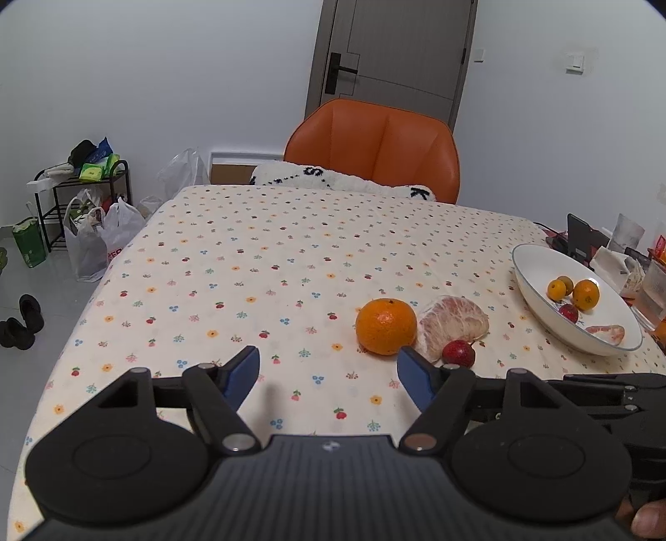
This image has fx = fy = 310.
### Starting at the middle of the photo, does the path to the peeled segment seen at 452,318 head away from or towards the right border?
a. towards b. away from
a.

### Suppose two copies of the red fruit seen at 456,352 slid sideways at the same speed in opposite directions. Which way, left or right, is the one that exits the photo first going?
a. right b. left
a.

